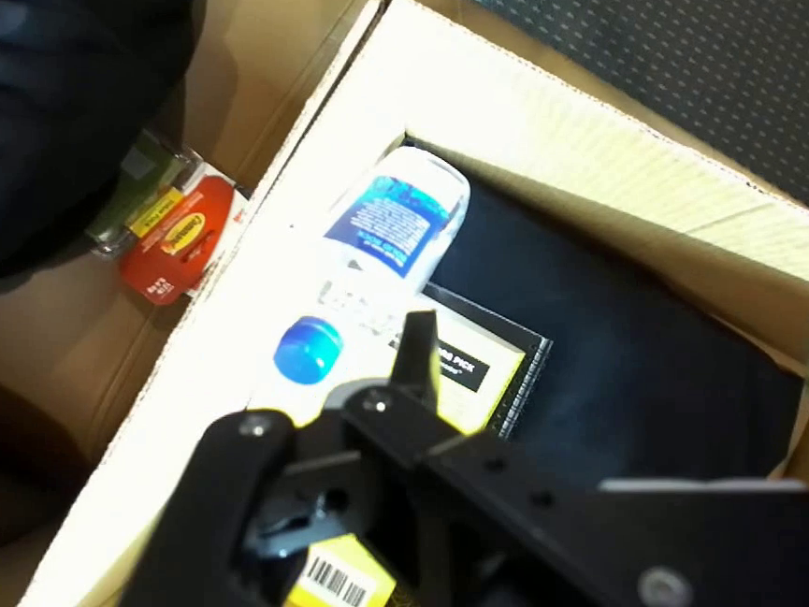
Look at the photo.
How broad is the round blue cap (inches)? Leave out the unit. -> 1.1
